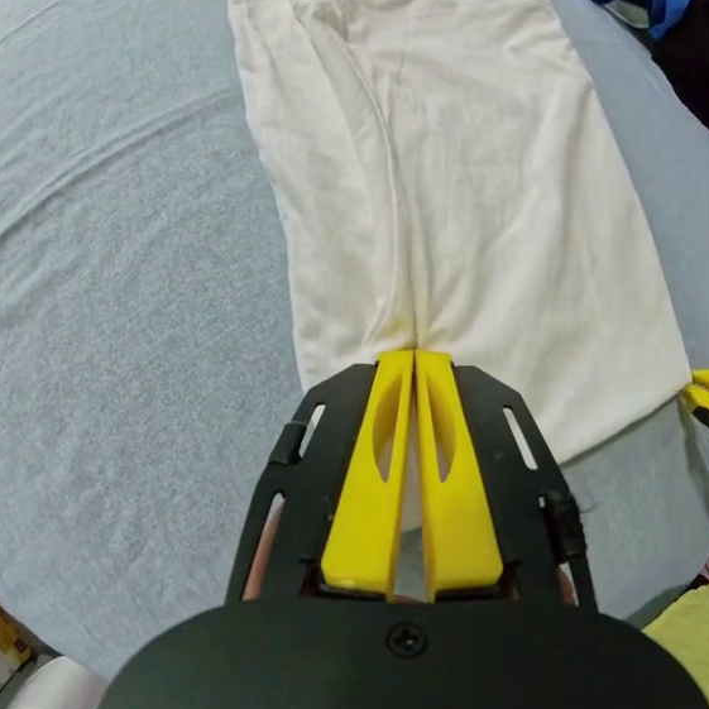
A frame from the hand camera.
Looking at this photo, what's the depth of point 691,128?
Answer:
Roughly 33.4 cm.
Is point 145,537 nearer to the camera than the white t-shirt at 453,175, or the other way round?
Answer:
Point 145,537.
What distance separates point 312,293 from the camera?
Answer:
Roughly 19.2 cm.
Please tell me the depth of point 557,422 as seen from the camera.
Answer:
Roughly 20.9 cm.
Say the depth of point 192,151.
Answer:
Roughly 20.4 cm.
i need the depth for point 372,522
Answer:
Roughly 6.8 cm.
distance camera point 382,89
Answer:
Roughly 22.0 cm.
